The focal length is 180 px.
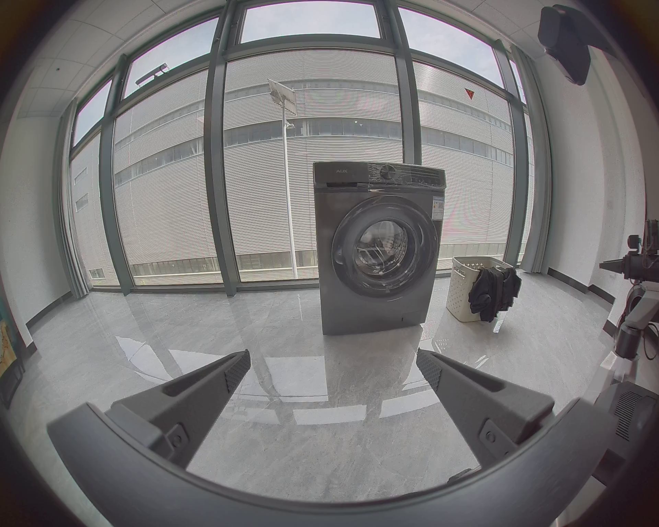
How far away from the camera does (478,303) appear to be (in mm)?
750

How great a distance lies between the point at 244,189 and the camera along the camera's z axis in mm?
1239

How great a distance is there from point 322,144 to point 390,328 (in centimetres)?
130.9

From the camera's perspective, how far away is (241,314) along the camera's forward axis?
44.00 inches

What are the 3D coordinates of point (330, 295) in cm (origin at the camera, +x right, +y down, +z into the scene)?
(0.4, 14.9, 81.5)

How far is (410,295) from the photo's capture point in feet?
2.790

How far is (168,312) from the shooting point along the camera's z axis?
109.1 cm

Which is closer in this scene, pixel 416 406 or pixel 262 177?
pixel 416 406

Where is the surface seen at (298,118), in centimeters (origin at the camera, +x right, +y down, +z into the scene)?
(-22.6, -107.2, 108.0)

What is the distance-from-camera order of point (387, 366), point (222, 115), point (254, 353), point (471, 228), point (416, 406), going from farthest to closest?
point (471, 228) > point (222, 115) > point (254, 353) > point (387, 366) > point (416, 406)

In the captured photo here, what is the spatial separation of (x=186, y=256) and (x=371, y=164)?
166.8cm

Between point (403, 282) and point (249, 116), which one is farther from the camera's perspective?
point (249, 116)

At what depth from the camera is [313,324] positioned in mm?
1026

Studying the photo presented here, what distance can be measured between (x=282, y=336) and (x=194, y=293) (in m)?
1.100

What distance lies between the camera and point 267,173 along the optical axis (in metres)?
1.213

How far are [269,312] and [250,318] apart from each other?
0.430ft

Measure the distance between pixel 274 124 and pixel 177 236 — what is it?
126.3cm

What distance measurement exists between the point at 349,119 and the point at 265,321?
5.046ft

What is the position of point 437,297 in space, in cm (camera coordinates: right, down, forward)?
(81.9, 25.8, 121.6)

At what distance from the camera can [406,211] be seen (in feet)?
2.326

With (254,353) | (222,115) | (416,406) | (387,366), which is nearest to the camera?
(416,406)

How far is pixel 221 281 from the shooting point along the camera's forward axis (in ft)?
4.806
